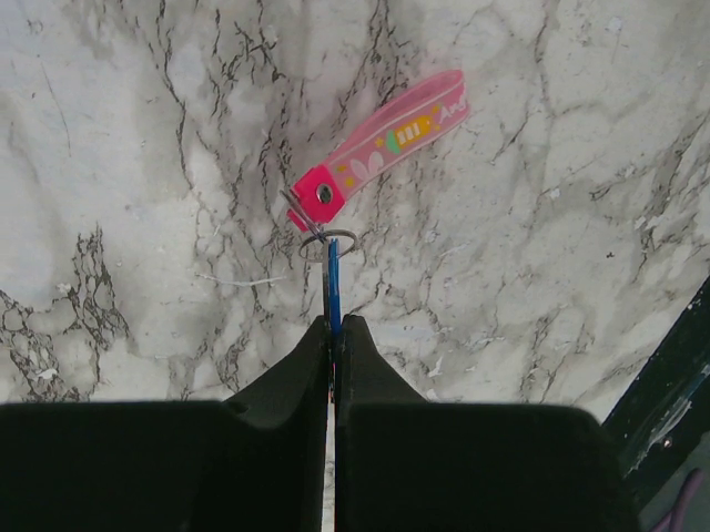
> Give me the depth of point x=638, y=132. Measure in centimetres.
23.2cm.
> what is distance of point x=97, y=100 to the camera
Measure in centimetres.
17.3cm.
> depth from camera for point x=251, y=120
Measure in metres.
0.189m.
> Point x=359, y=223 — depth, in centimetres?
22.3cm.
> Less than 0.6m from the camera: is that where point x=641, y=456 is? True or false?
True.
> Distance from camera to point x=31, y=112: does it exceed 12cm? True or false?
True.
